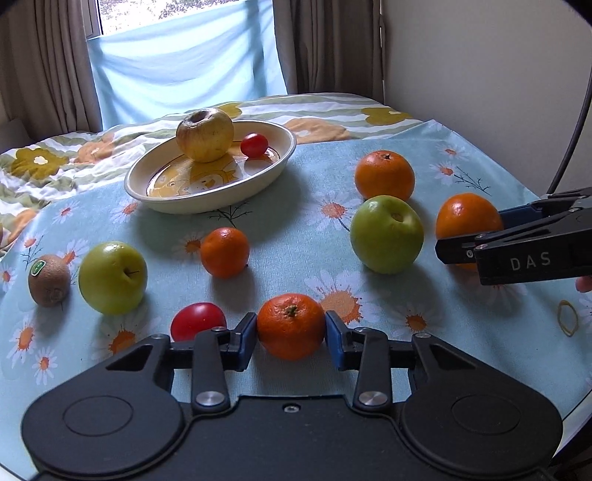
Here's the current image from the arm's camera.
### From where this photo was taken, how far away is pixel (x=228, y=39), in metres?
approx. 1.130 meters

### Quick one: how much further out is pixel (x=497, y=171) than pixel (x=75, y=284), in metres?
approx. 0.072 meters

### Could you figure out which of pixel (x=444, y=257) and pixel (x=319, y=132) is farther away?
pixel (x=319, y=132)

### How far are pixel (x=111, y=218) and pixel (x=319, y=132) from each other, in metres?
approx. 0.698 meters

### What's the 3D distance pixel (x=497, y=171) to pixel (x=75, y=284), in metres?
approx. 0.500 meters

